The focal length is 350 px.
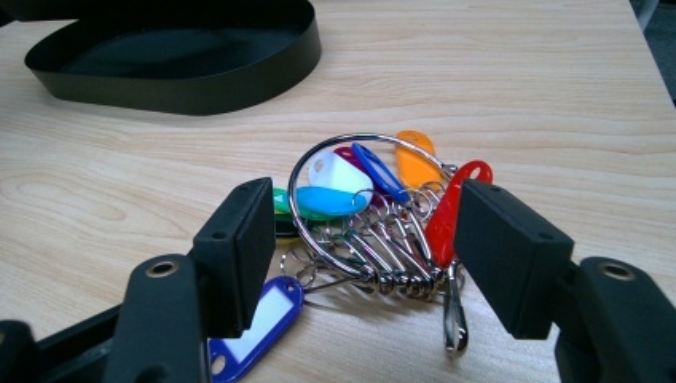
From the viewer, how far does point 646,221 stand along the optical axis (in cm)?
14.5

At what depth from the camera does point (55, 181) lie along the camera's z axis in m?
0.23

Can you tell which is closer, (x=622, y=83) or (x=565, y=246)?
(x=565, y=246)

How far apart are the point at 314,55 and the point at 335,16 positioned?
100 mm

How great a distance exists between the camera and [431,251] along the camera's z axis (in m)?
0.14

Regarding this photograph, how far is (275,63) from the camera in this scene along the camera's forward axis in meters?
0.24

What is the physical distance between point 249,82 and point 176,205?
10.1 cm

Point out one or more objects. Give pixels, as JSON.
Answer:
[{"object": "blue tag", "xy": [254, 324]}, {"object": "metal ring", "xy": [362, 205]}]

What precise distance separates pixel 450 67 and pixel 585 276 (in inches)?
8.54

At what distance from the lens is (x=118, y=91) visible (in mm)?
271

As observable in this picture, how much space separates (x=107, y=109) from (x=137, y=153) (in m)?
0.09

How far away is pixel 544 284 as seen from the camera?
0.07 meters

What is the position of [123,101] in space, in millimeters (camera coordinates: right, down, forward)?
(-173, -73, 278)

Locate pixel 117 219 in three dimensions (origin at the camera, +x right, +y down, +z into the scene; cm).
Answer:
(-12.5, 1.6, 19.5)

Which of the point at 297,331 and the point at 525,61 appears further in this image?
the point at 525,61

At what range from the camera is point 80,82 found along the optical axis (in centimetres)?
28.1

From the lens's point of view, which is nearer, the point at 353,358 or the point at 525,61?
the point at 353,358

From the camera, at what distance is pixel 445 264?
0.14 meters
